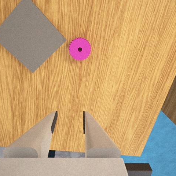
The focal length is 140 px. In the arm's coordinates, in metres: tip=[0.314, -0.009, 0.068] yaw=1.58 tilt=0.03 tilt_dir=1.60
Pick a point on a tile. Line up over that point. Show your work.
Tile: at (29, 35)
Where the gripper would land: (72, 75)
Offset right in the image: about -0.070 m
Offset up in the image: about 0.072 m
Image right, in the arm's axes = (cos(yaw), sin(yaw)) = (cos(1.58), sin(1.58)) = (-0.009, 1.000)
Image up, in the arm's axes = (-sin(yaw), cos(yaw)) = (-1.000, -0.009)
Move = offset right * image right + offset up * image up = -0.070 * (-0.009, 1.000) + 0.072 * (-1.000, -0.009) = (-0.071, -0.071) m
Target = tip + move = (0.314, -0.009) + (-0.071, -0.071) = (0.243, -0.080) m
Length of the move = sqrt((-0.071)^2 + (-0.071)^2) = 0.100 m
Lined up before the move (within 0.02 m)? 0.100 >= 0.02, so no
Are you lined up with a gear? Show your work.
Gear: at (80, 52)
Where the gripper would land: (72, 75)
Offset right in the image: about 0.012 m
Offset up in the image: about 0.047 m
Image right, in the arm's axes = (cos(yaw), sin(yaw)) = (cos(1.58), sin(1.58)) = (-0.009, 1.000)
Image up, in the arm's axes = (-sin(yaw), cos(yaw)) = (-1.000, -0.009)
Move = offset right * image right + offset up * image up = 0.012 * (-0.009, 1.000) + 0.047 * (-1.000, -0.009) = (-0.047, 0.012) m
Target = tip + move = (0.314, -0.009) + (-0.047, 0.012) = (0.267, 0.003) m
Length of the move = sqrt((-0.047)^2 + 0.012^2) = 0.049 m
Lined up (within 0.02 m)? 0.049 >= 0.02, so no
